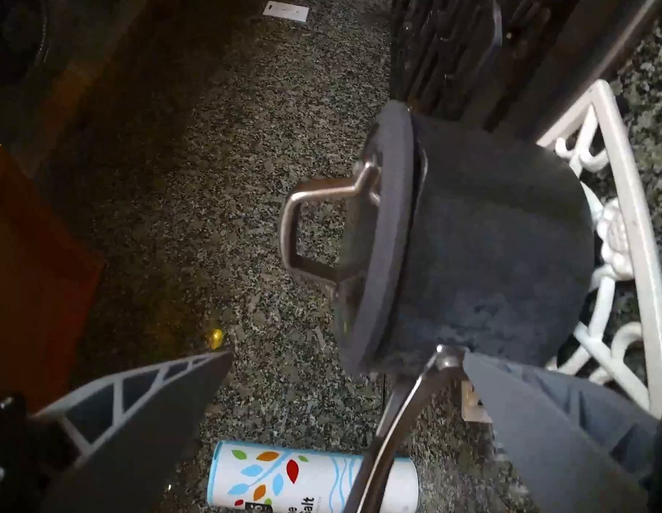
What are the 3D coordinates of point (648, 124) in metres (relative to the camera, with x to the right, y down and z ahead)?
(0.157, -0.066, 0.149)

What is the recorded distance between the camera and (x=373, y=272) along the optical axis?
14.3 cm

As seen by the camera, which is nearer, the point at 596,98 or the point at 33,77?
the point at 596,98

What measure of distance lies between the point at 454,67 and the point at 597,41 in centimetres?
21.7

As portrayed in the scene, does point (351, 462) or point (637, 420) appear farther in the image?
point (351, 462)

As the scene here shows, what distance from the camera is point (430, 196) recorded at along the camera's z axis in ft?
0.45

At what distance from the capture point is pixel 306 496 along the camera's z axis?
1.080 feet

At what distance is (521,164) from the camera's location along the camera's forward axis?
15.5 centimetres

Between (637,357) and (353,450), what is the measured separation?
17.05 inches

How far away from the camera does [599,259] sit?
15.6cm

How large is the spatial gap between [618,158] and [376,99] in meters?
0.71

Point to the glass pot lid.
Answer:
(383, 227)

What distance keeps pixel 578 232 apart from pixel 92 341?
58.6 cm

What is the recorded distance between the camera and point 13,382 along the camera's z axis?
1.134 feet

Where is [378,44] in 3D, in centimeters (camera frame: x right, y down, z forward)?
(12.1, -54.6, 88.1)

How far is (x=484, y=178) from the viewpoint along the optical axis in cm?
14.3

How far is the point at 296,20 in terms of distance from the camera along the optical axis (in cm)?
87.3

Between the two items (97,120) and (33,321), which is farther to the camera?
(97,120)
